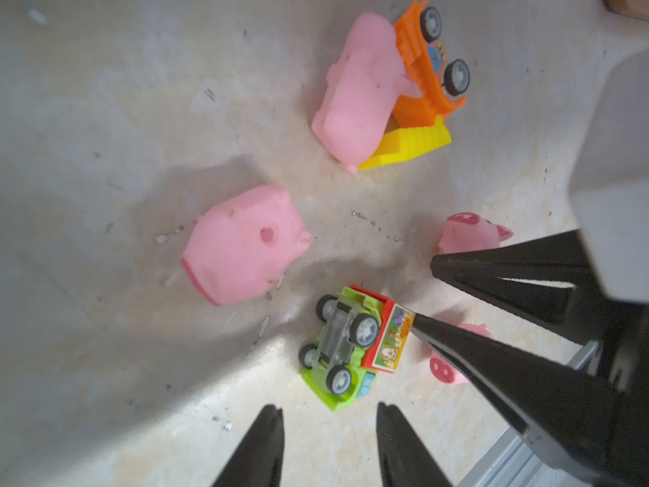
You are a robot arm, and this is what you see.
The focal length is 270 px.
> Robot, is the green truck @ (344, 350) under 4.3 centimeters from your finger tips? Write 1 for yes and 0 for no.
1
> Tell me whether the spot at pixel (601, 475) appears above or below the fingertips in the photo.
below
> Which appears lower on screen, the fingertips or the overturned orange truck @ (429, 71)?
the fingertips
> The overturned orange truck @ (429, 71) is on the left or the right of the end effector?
right
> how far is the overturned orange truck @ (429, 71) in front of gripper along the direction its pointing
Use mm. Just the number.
63
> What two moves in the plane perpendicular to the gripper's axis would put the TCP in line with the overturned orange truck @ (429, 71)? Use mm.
right 43, then up 99
